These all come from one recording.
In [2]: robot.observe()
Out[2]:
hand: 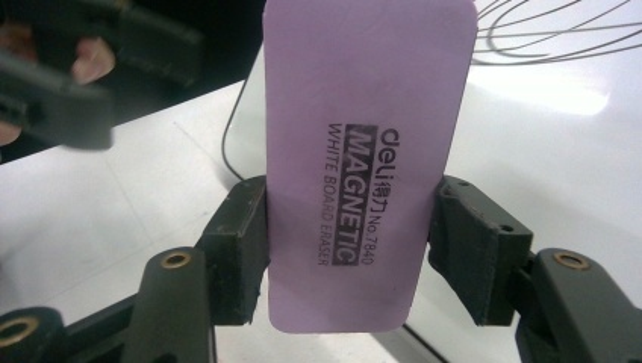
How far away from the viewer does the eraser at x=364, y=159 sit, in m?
about 0.086 m
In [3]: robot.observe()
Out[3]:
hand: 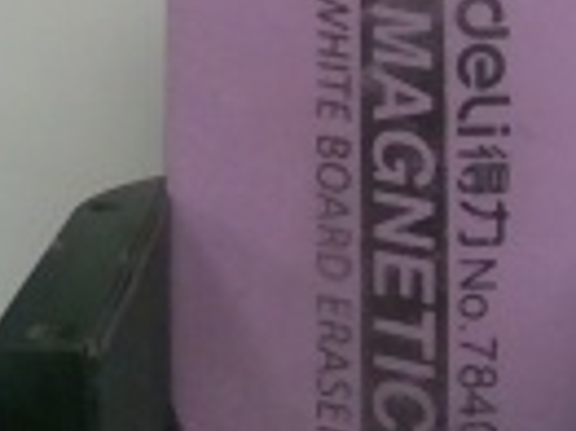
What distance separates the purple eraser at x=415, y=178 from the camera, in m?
about 0.089 m
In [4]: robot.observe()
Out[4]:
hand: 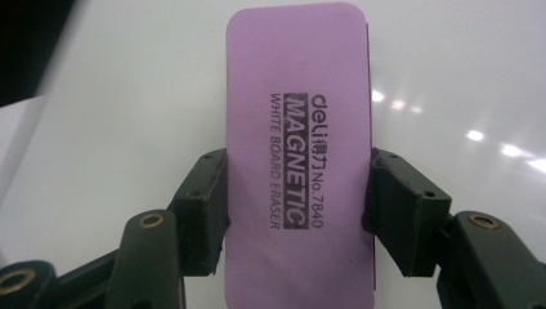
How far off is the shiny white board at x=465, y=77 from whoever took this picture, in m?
about 0.181 m
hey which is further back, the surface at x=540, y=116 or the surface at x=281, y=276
the surface at x=540, y=116
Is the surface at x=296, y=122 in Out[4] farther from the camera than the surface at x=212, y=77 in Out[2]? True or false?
false
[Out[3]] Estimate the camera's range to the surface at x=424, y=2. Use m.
about 0.088 m
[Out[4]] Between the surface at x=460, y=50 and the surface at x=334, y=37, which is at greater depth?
the surface at x=460, y=50
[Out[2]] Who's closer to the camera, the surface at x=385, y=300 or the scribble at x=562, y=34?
the surface at x=385, y=300
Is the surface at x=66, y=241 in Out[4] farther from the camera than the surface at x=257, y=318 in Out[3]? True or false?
true
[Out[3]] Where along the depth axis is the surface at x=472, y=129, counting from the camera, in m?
about 0.088 m
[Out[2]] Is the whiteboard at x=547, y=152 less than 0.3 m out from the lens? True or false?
true
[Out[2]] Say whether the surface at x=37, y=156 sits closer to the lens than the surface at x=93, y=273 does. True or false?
false
